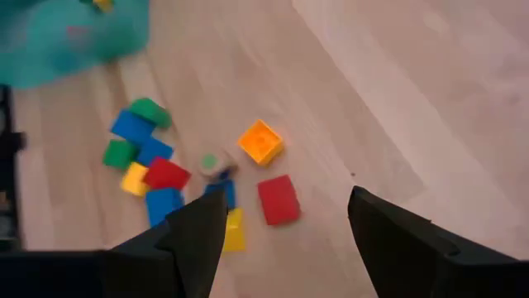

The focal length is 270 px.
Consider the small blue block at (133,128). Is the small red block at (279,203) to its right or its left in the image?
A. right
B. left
A.

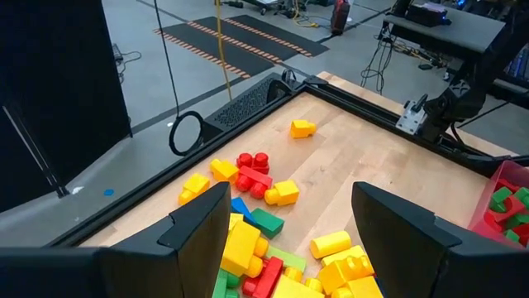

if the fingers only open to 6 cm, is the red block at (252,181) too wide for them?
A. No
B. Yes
A.

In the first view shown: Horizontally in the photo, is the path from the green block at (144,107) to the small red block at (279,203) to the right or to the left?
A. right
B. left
A.

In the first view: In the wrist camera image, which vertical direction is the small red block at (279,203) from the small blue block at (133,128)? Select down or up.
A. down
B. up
A.

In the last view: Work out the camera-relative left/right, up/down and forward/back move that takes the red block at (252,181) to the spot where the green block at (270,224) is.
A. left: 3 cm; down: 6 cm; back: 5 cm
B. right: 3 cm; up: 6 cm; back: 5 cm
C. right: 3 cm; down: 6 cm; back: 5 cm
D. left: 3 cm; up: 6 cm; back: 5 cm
C.

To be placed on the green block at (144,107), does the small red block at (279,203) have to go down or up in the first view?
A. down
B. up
B.

